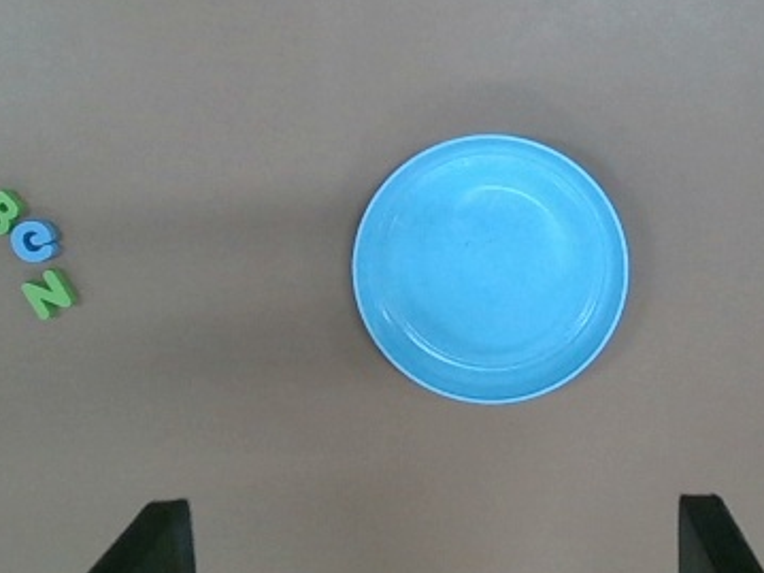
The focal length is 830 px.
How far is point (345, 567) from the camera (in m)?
0.660
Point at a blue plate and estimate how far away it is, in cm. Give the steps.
Location: (492, 246)
Opposite edges: (354, 269), (626, 269)
Span in the image = 626 - 354 = 272 px
Actual span: about 19.7 cm
Depth = focal length * actual span / span in the image = 830 * 19.7 / 272 = 60.1 cm
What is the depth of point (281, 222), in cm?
61.5
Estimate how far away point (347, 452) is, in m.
0.644
